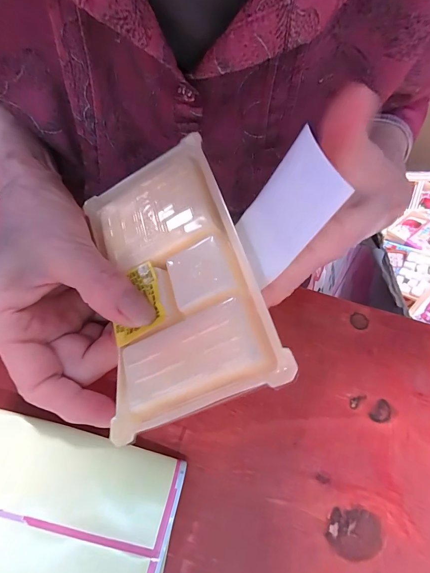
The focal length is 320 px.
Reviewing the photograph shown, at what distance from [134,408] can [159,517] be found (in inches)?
2.19

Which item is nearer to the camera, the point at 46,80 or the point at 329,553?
the point at 329,553

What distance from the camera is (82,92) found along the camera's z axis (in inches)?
7.81

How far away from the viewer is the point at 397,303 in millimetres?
293

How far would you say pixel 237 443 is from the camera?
16.9 cm

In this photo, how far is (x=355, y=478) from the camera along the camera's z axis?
0.16 metres

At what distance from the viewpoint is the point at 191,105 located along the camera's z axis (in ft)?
0.72

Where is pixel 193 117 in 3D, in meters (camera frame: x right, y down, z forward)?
(-0.016, -0.120, 0.228)

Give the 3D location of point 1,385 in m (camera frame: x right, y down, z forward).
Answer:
(-0.123, 0.057, 0.181)

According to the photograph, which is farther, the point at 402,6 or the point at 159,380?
the point at 402,6

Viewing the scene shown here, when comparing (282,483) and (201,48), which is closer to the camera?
(282,483)

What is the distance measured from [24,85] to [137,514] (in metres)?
0.26

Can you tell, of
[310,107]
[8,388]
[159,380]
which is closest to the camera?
[159,380]

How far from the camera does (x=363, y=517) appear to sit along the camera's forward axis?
15.5 cm

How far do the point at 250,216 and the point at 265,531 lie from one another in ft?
0.49

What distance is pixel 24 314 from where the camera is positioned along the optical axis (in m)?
0.14

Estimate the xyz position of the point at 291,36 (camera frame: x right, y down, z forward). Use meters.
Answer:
(0.039, -0.128, 0.165)

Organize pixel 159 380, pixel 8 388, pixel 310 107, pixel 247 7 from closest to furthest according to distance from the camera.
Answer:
pixel 159 380
pixel 247 7
pixel 8 388
pixel 310 107

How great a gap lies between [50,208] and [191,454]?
14.3 cm

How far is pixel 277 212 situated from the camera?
0.13 metres

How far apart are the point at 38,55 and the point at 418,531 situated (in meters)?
0.34

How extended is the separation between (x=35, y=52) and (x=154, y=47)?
3.48 inches

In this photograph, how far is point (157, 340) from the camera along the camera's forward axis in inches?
5.49
